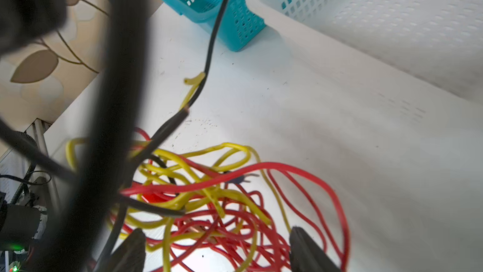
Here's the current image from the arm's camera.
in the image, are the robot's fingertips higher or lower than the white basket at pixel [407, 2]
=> lower
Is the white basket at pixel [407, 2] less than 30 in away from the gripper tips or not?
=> yes
